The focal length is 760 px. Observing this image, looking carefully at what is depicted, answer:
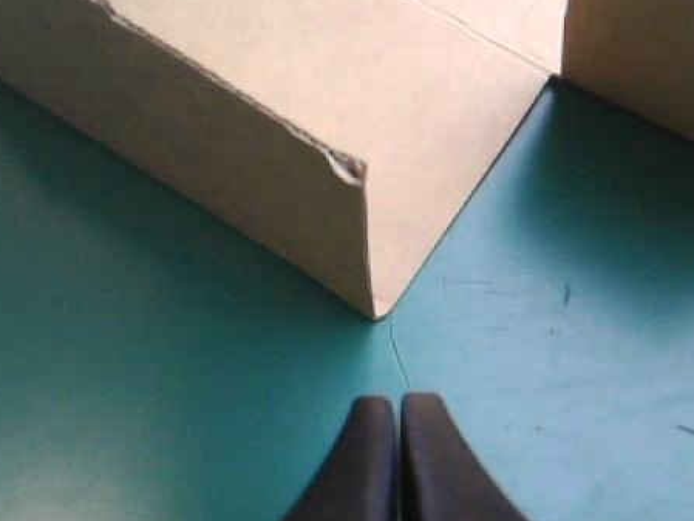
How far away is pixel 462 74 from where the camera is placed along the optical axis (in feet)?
0.840

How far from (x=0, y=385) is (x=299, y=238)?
99mm

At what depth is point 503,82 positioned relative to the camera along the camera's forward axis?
0.835 feet

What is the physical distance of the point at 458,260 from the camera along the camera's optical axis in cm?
23.4

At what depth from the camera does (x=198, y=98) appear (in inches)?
6.12

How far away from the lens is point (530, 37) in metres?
0.260

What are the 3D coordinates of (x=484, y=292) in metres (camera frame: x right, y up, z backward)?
(0.042, -0.010, -0.230)

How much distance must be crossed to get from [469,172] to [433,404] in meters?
0.144

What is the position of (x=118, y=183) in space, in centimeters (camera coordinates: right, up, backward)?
(-7.3, 2.5, -24.9)

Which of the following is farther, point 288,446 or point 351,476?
point 288,446

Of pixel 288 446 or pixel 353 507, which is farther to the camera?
pixel 288 446

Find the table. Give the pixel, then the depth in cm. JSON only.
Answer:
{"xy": [88, 429], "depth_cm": 22.2}

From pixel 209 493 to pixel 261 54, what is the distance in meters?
0.143

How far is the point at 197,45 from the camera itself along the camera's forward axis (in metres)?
0.265

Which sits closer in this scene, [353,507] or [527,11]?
[353,507]

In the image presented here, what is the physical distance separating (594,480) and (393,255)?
0.283 ft

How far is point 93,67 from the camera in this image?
0.186 meters

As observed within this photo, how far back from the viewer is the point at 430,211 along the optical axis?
0.240 m
